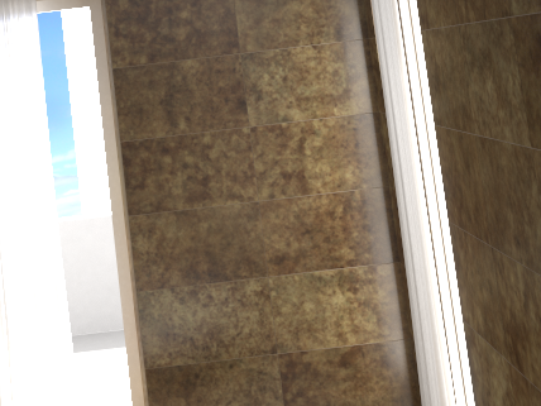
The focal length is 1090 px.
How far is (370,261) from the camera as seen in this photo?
554 centimetres

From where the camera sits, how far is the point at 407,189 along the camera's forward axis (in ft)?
15.6

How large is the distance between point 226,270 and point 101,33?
1.30 meters

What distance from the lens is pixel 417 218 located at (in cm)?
464

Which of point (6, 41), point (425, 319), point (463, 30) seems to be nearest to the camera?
point (463, 30)

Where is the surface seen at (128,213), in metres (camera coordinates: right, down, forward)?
(-0.69, 0.05, 5.43)

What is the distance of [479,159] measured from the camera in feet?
12.1

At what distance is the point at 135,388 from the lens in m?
5.63

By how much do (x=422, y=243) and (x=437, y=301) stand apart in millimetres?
227

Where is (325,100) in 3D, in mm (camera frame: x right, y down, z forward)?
(271, -496, 5436)

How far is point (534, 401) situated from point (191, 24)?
8.35 feet

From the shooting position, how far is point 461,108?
380 cm

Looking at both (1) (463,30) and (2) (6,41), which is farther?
(2) (6,41)

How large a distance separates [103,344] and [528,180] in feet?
16.5

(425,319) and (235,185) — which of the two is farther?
(235,185)

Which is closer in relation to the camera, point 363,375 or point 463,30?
point 463,30

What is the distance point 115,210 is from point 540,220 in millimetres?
2802

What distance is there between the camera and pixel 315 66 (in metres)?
5.41

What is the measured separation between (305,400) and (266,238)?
2.51ft

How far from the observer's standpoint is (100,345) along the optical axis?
7.71m

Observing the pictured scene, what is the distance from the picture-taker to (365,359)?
18.4 ft

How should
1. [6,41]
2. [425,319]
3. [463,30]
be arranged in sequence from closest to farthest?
[463,30] → [425,319] → [6,41]

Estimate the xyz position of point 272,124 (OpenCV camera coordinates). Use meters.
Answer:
(0.01, -0.38, 5.43)
